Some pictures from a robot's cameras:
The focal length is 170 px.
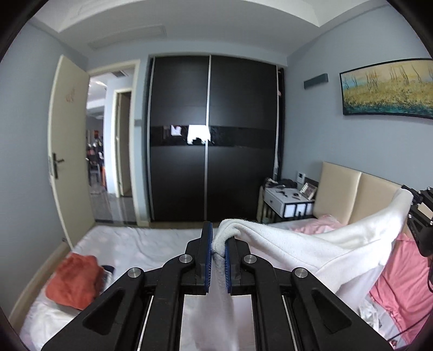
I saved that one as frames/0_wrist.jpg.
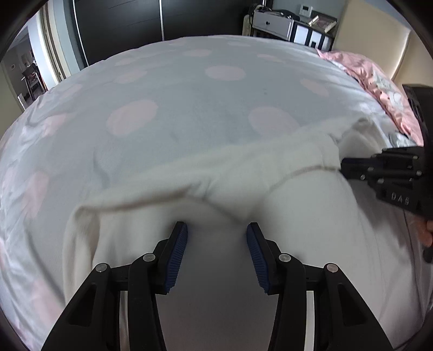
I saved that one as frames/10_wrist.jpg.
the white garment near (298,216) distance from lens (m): 0.13
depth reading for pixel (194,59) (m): 0.29
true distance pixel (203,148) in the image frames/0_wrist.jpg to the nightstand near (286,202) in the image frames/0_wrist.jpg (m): 1.13
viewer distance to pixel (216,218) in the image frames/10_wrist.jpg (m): 0.13
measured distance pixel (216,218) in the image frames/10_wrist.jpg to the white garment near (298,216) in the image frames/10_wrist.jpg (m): 0.07
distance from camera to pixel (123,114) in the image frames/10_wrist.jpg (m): 0.19
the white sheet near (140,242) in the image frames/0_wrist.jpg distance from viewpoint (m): 0.96
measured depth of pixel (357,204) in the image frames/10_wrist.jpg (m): 0.14
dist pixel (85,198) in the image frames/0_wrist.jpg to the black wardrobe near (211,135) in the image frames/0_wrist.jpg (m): 1.85
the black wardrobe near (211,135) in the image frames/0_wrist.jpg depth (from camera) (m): 1.95
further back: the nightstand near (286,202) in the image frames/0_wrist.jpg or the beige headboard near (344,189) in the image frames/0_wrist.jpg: nightstand
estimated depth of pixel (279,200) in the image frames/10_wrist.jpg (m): 0.13
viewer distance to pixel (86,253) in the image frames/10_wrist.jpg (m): 0.10
